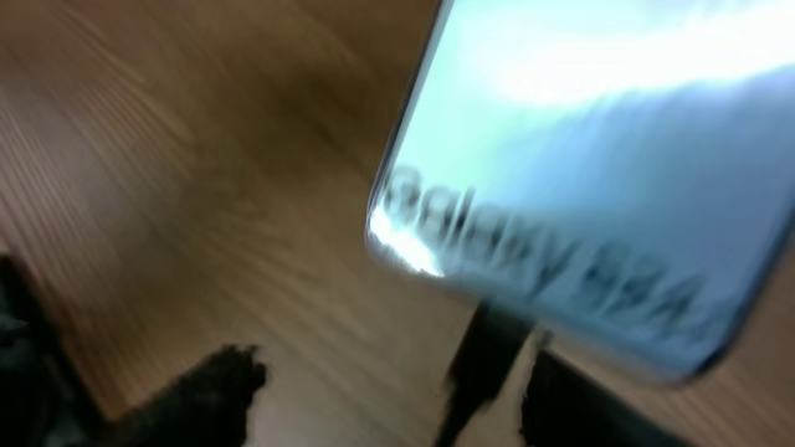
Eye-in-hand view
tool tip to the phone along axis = 0.006 m.
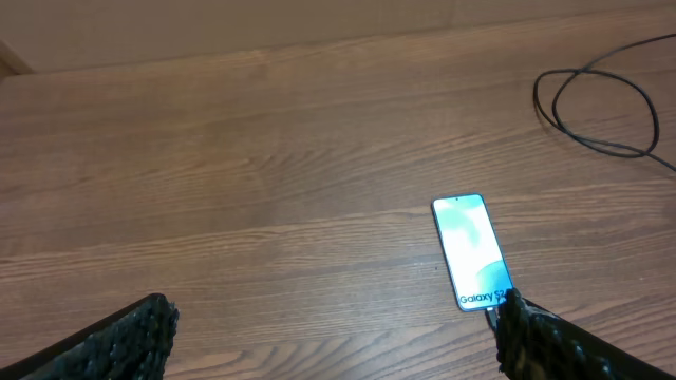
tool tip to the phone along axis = 0.295 m.
